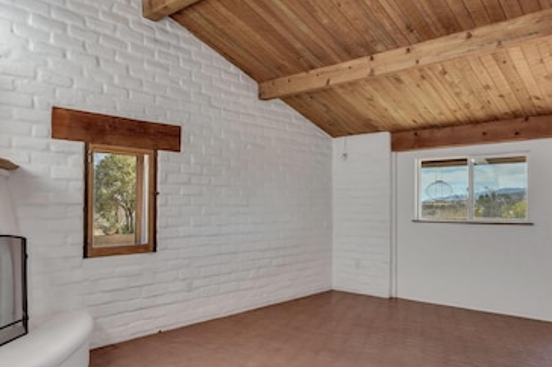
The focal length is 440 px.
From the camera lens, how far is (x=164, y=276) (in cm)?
455

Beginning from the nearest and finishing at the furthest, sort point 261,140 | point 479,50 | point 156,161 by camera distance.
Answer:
point 479,50 → point 156,161 → point 261,140

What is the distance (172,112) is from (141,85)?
0.40m

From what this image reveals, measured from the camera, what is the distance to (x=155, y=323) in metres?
4.44

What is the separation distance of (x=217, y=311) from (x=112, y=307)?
1249 millimetres

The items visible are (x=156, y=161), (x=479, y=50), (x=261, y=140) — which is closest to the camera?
(x=479, y=50)

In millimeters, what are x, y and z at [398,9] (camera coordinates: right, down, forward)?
(1067, -1498, 3810)

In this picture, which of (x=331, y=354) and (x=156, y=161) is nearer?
(x=331, y=354)

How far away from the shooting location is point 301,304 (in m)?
5.69

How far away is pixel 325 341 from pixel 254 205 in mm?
1979

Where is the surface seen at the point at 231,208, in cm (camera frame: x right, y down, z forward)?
(-51, 30, 522)

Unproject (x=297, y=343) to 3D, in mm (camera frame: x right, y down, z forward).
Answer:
(216, 1502, 4094)

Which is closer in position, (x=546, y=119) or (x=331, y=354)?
(x=331, y=354)

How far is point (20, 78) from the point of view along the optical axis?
370 centimetres

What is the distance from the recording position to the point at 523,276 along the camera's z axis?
4.97 m

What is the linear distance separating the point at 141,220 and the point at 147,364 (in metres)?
1.44

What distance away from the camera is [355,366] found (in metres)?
3.50

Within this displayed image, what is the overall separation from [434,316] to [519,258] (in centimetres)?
121

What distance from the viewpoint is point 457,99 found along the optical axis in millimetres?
4923

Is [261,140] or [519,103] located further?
[261,140]

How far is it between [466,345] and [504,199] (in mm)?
2088

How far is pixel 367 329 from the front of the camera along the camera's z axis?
451 cm

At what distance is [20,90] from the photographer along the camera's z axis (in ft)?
12.1
